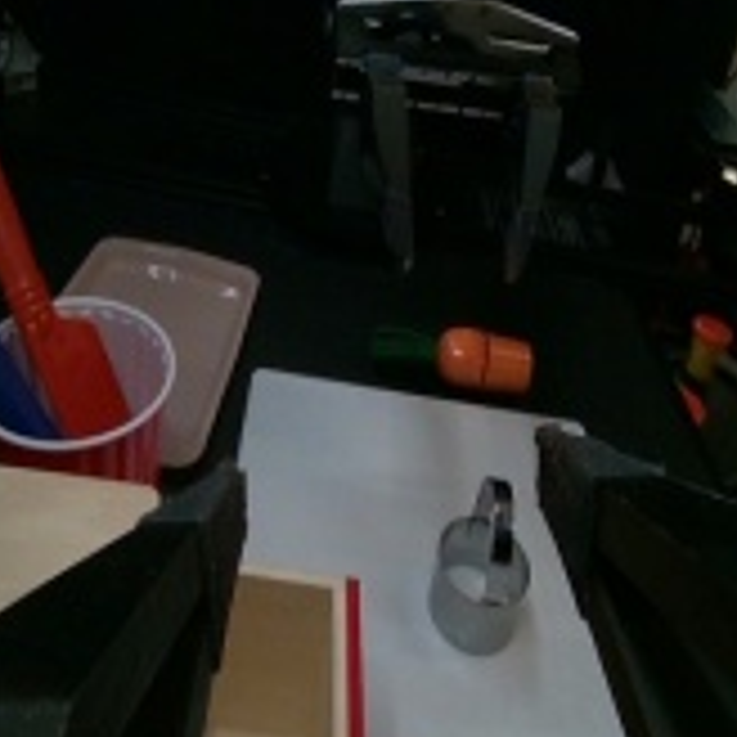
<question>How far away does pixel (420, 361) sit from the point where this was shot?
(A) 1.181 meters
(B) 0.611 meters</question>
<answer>(B)</answer>
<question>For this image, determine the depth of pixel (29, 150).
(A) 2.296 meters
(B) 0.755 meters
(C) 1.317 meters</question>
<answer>(B)</answer>
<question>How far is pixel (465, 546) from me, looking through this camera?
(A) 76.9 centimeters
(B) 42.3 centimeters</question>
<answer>(B)</answer>
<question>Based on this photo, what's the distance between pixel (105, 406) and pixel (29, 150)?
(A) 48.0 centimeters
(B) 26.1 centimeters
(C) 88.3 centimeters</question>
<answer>(A)</answer>
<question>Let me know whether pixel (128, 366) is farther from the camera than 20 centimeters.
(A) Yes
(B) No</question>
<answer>(A)</answer>
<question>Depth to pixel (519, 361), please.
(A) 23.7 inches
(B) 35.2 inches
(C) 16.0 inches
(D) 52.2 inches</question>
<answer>(A)</answer>
